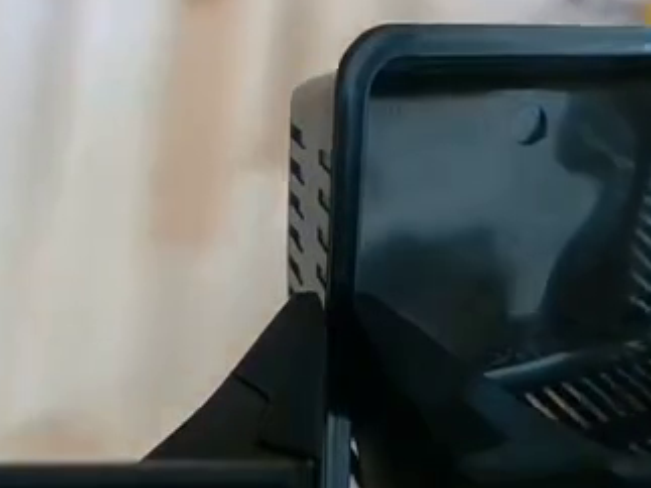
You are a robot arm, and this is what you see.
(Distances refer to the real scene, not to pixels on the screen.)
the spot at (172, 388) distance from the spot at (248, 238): 3 inches.
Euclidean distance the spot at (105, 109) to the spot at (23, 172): 2 inches.
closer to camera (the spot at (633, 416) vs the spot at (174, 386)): The spot at (633, 416).
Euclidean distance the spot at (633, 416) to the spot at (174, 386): 8 inches.
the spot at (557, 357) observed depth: 7 inches.
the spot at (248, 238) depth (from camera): 13 inches.
